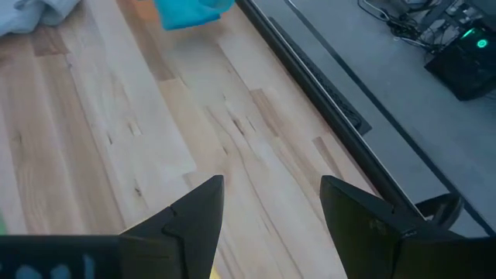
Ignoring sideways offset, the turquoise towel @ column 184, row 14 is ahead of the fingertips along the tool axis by 328 mm.
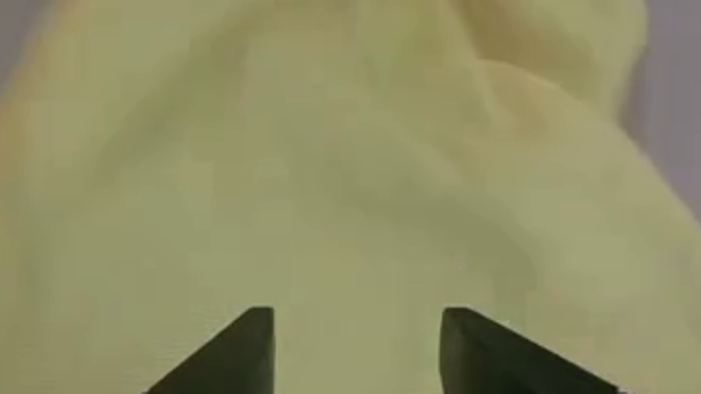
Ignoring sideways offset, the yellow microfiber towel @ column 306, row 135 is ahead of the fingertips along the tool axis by 131 mm.
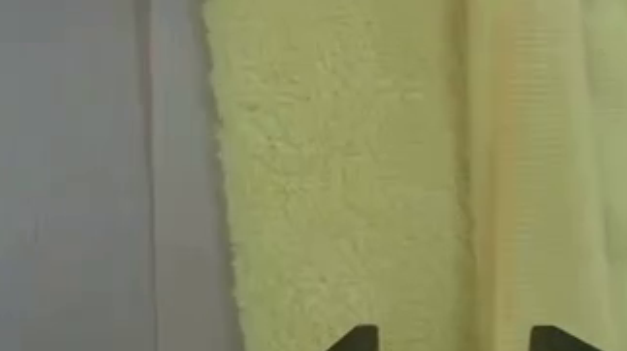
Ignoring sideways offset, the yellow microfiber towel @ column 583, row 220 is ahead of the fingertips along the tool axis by 77 mm.
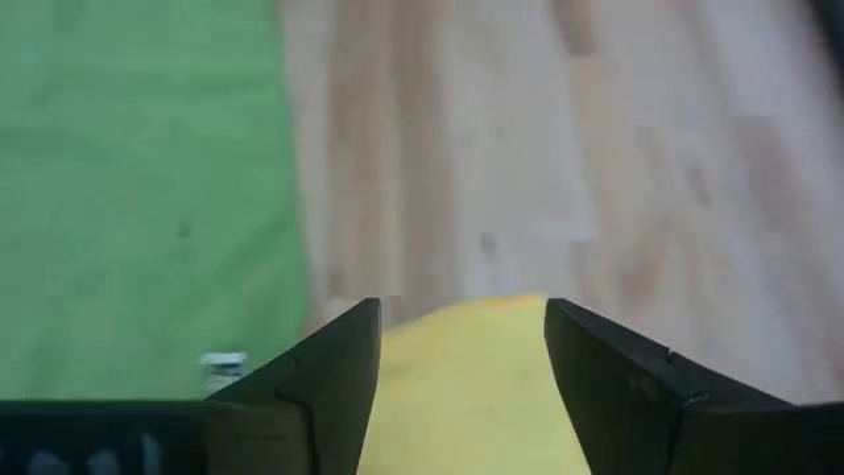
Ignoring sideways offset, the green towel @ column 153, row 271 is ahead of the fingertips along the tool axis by 132 mm.
